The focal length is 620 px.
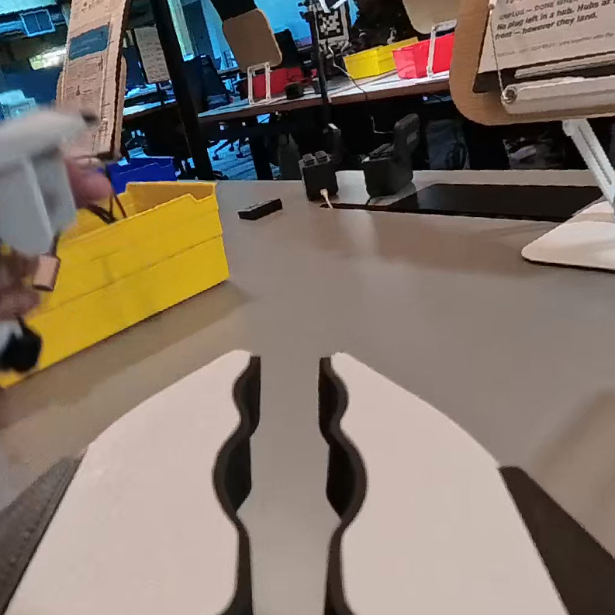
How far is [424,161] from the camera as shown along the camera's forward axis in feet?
9.441

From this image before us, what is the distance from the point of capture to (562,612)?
0.070 m

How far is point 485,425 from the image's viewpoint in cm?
35.5

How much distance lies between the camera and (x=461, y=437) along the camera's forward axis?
0.331 feet

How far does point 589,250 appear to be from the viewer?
55.3 cm

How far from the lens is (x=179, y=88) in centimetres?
188.1
